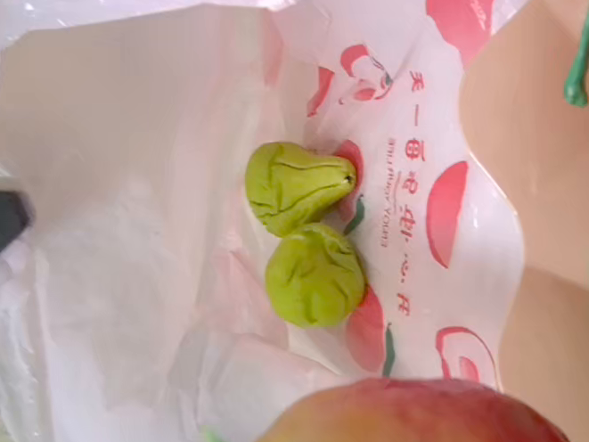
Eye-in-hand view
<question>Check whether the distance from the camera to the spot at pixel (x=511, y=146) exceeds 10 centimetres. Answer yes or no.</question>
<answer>yes</answer>
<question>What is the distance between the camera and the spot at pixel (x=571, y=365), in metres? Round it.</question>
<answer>0.18 metres from the camera.</answer>
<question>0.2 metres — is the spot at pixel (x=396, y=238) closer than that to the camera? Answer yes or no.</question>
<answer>no</answer>
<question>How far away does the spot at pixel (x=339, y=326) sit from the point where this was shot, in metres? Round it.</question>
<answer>0.42 metres, roughly.</answer>
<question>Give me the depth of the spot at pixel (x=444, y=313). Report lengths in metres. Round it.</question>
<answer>Close to 0.32 metres.</answer>
